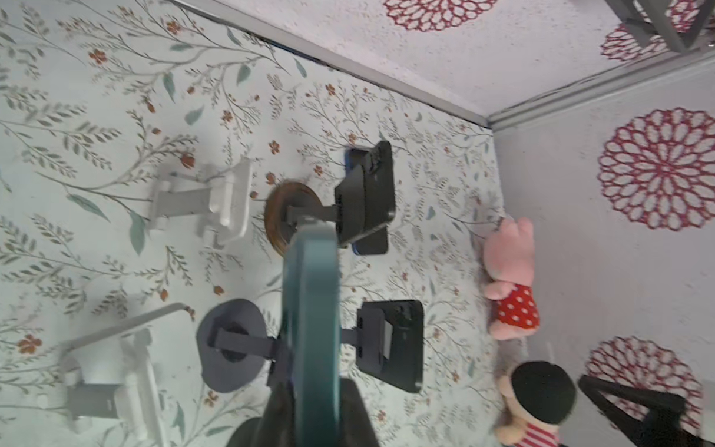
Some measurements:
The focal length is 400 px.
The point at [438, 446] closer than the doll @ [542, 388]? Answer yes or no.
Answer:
yes
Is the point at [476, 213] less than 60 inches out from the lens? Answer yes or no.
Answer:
yes
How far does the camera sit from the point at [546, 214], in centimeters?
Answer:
About 91 centimeters from the camera.
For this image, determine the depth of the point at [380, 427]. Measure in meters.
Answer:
0.56 meters from the camera.
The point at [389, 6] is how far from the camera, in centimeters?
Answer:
Its depth is about 54 centimeters.
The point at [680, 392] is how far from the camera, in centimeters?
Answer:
Maybe 77 centimeters.
